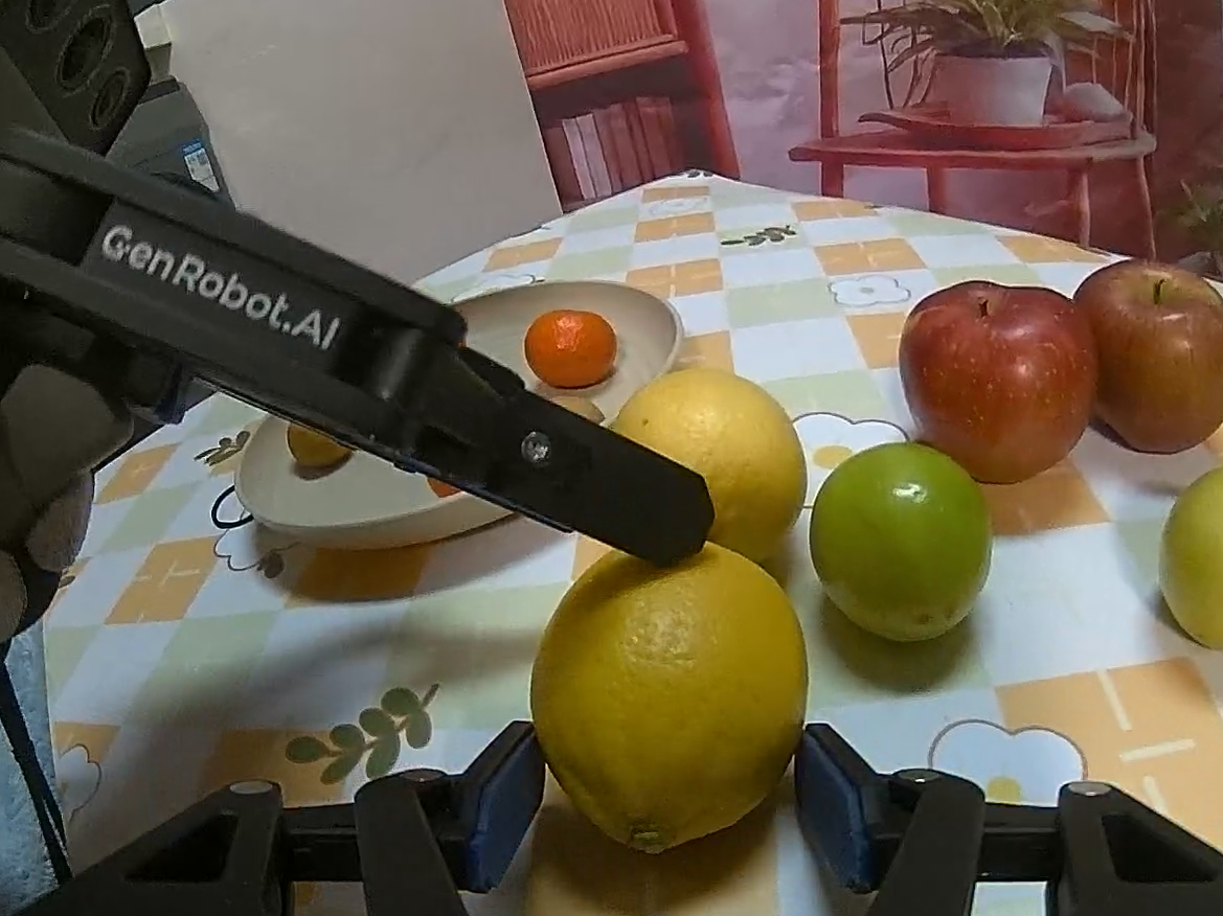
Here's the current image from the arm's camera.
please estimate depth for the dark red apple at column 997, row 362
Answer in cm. 19.6 centimetres
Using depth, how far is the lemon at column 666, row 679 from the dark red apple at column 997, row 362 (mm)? 139 millimetres
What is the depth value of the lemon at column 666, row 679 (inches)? 4.7 inches
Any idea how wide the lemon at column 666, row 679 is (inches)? 1.9 inches
